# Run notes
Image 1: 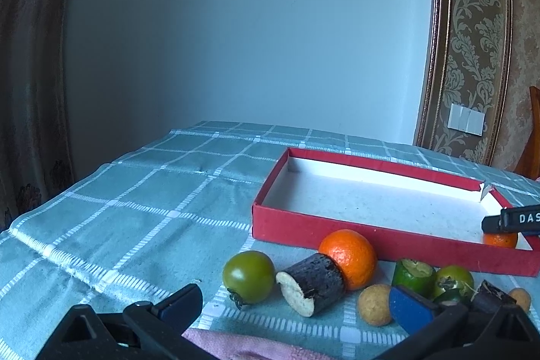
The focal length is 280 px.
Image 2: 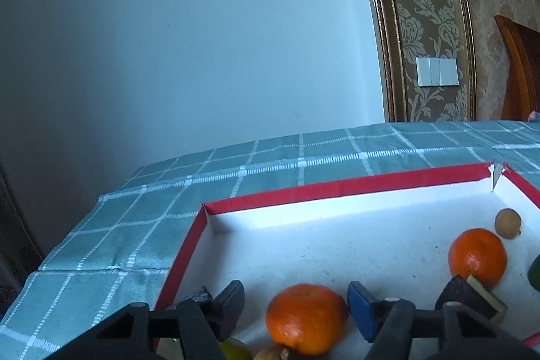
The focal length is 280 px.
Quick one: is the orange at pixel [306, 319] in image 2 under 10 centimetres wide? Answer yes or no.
yes
